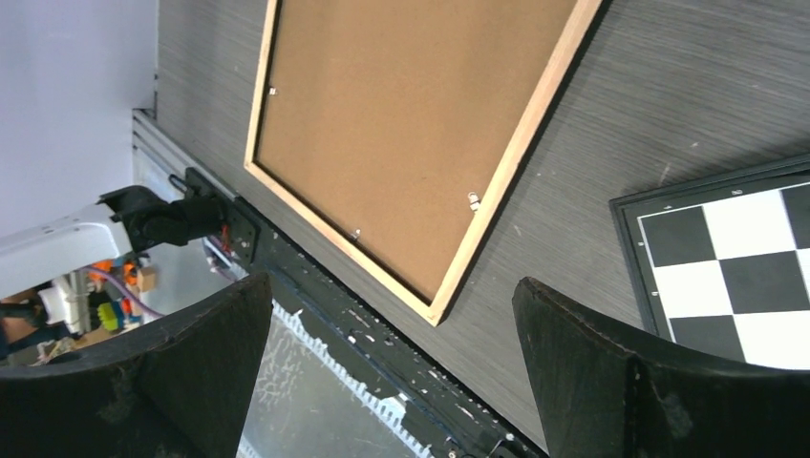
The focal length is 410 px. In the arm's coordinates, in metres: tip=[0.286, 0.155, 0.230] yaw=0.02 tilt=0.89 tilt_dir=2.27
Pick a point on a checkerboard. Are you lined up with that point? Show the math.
Checkerboard: pixel (721, 239)
Going straight down, the gripper lands at: (568, 206)
Offset right in the picture ~ 0.097 m
Offset up in the picture ~ -0.008 m
Picture right, in the arm's axes = (cos(yaw), sin(yaw)) = (cos(0.02), sin(0.02)) = (1.000, 0.020)
Picture up, in the arm's axes = (-sin(yaw), cos(yaw)) = (-0.020, 1.000)
Move = offset right * picture right + offset up * picture up = 0.097 * (1.000, 0.020) + (-0.008) * (-0.020, 1.000) = (0.097, -0.006) m
Goal = tip + move = (0.286, 0.155) + (0.097, -0.006) = (0.383, 0.149) m
Length of the move = sqrt(0.097**2 + (-0.006)**2) = 0.097 m
Lined up (within 0.02 m)? 0.097 >= 0.02, so no
